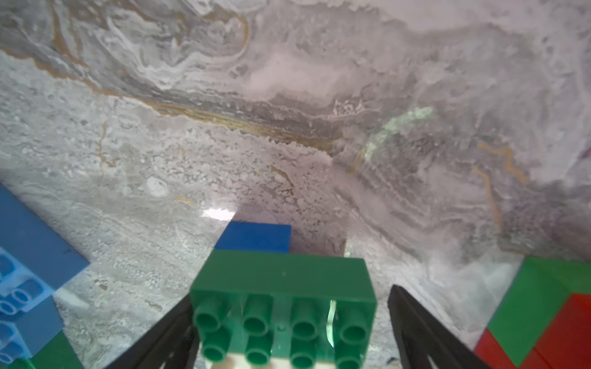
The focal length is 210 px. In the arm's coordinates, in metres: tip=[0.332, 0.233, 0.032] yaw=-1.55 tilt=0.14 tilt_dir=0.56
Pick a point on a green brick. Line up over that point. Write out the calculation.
Green brick: pixel (281, 277)
Where the gripper would land: (297, 298)
Gap right in the picture ≈ -0.004 m
Gap up in the picture ≈ 0.024 m
Picture right, in the arm's axes = (cos(yaw), sin(yaw)) = (cos(-1.55), sin(-1.55)) = (0.021, -1.000)
Picture up, in the arm's axes = (-sin(yaw), cos(yaw)) = (1.000, 0.021)
Move = gap right × picture right + gap up × picture up = -0.004 × (0.021, -1.000) + 0.024 × (1.000, 0.021) = (0.024, 0.005) m
Target = tip + move = (0.332, 0.233) + (0.024, 0.005) = (0.356, 0.238) m
Distance to move = √(0.024² + 0.005²) = 0.025 m
Already lined up (within 0.02 m)? 0.025 ≥ 0.02, so no
